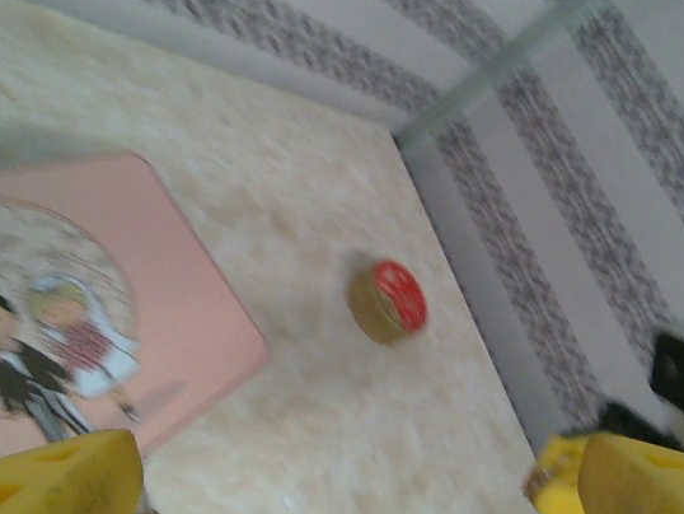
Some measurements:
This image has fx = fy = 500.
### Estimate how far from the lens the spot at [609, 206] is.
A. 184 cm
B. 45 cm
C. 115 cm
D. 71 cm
D. 71 cm

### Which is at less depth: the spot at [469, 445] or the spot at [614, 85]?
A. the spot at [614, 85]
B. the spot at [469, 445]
B. the spot at [469, 445]

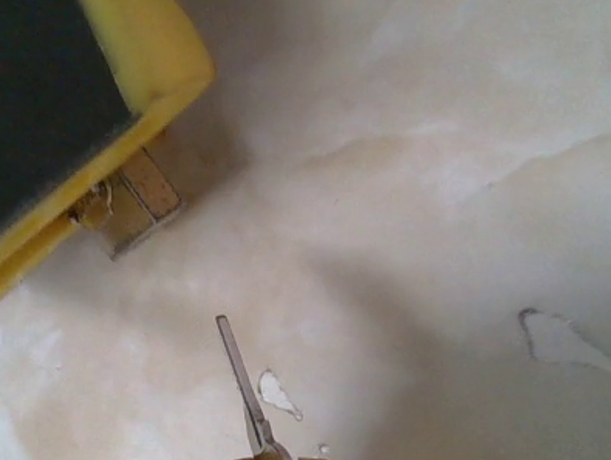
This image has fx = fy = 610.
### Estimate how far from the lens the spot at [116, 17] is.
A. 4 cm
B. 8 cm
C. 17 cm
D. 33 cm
B. 8 cm

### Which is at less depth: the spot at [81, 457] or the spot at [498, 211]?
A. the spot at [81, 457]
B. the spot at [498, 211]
B. the spot at [498, 211]

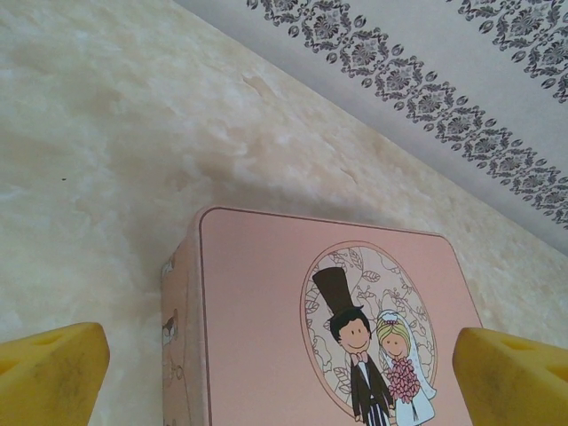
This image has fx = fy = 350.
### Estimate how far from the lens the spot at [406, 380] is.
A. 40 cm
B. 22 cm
B. 22 cm

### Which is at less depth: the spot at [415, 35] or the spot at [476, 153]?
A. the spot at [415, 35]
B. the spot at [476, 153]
A. the spot at [415, 35]

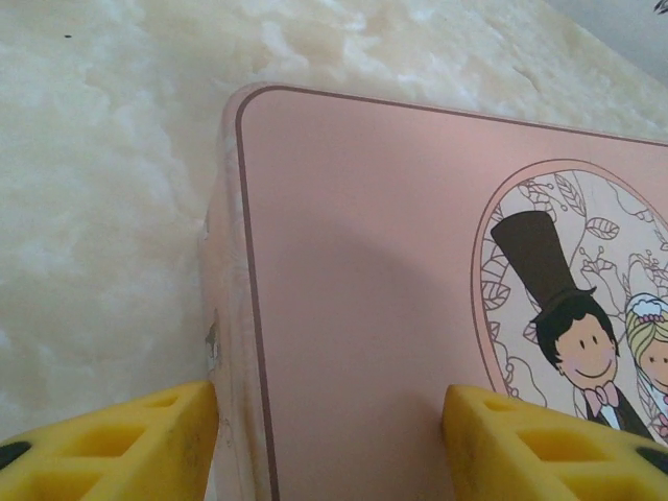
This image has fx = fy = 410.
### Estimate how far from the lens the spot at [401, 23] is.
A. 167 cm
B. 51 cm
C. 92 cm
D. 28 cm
D. 28 cm

